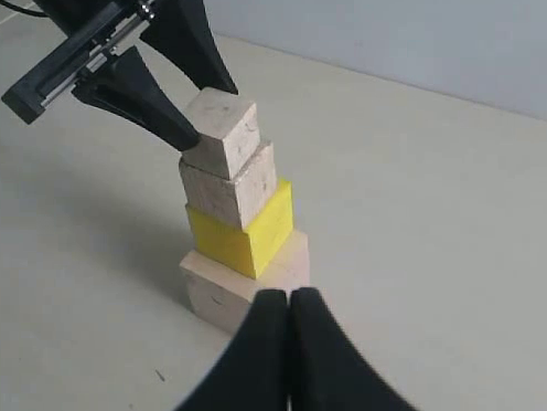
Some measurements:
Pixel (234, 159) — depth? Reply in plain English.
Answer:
The distance between the lens and pixel (234, 159) is 36.3 cm.
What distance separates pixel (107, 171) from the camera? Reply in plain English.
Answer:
Seen from the camera, pixel (107, 171) lies at a depth of 67.1 cm.
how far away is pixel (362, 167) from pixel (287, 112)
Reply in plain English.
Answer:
From pixel (287, 112) to pixel (362, 167) it is 14.4 cm.
